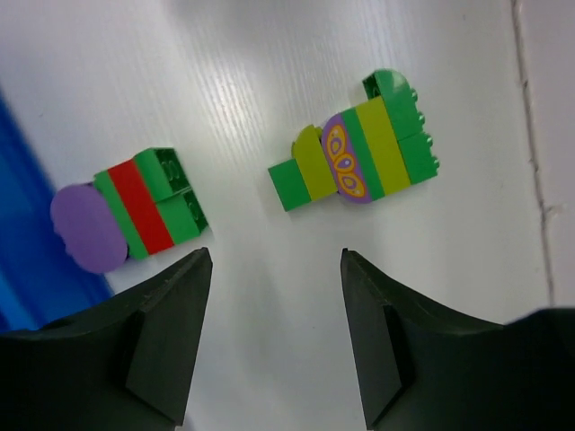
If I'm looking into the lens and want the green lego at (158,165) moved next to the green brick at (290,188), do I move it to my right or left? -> Left.
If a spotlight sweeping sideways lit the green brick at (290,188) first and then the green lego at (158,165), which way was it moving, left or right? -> Left.
